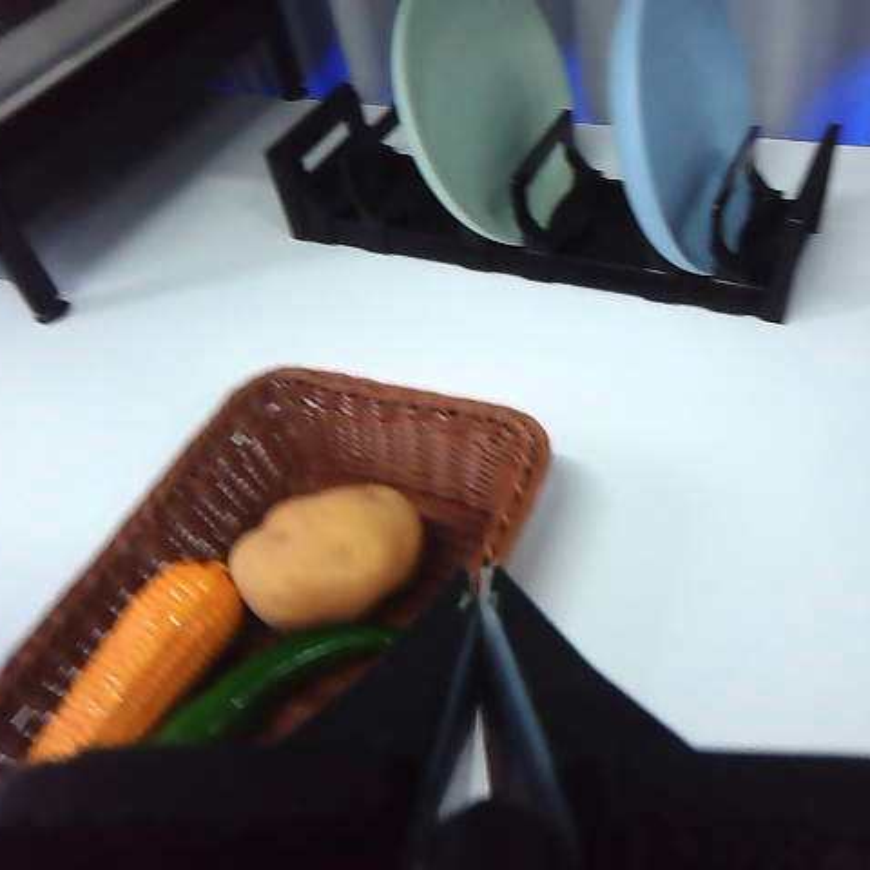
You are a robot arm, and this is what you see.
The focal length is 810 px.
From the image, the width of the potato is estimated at 6.3 centimeters.
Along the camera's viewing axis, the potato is 37.5 centimeters out.
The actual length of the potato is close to 9.2 centimeters.
